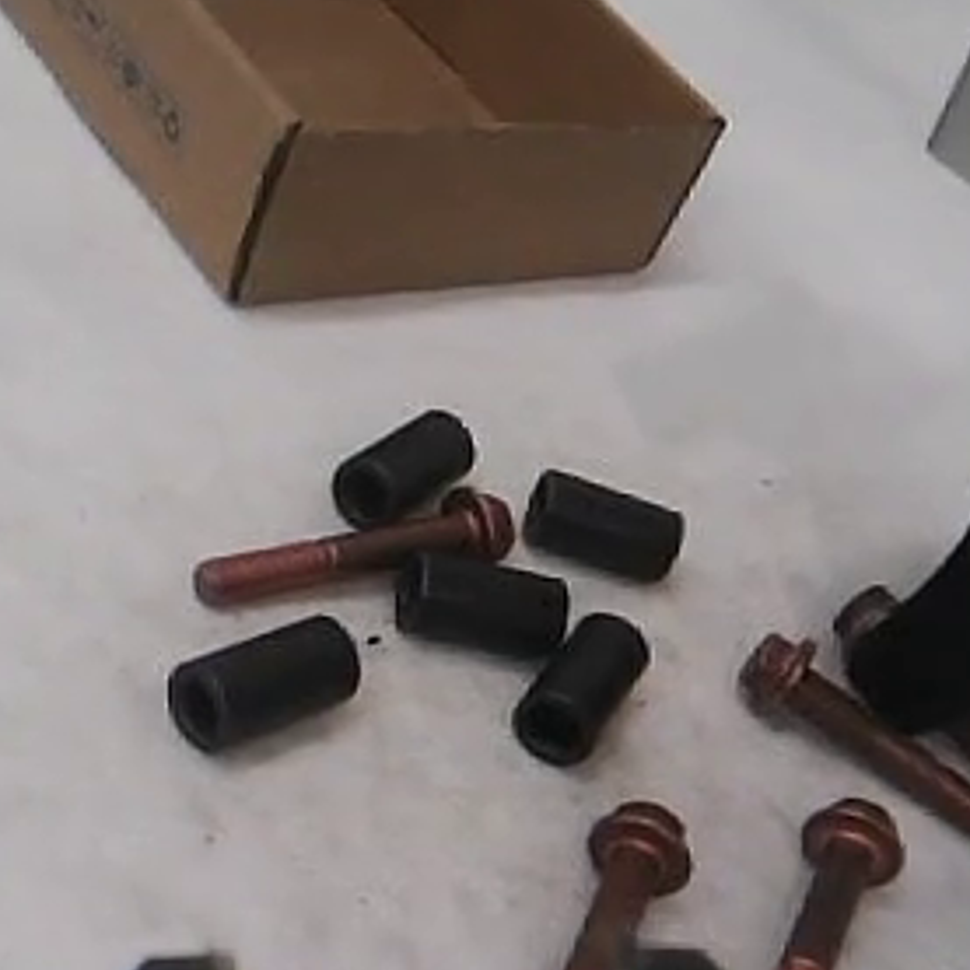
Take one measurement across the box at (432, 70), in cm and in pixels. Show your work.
Physical size: about 16.7 cm
Opposite edges: (54, 70), (674, 70)
Apparent size = 674 - 54 = 620 px
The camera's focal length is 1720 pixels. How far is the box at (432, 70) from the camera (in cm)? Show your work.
Depth = focal length * physical size / apparent size = 1720 * 16.7 / 620 = 46.3 cm
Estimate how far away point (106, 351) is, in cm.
38.1
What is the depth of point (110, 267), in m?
0.404
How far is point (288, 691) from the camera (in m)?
0.310
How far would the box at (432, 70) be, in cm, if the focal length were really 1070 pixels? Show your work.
Depth = focal length * physical size / apparent size = 1070 * 16.7 / 620 = 28.8 cm
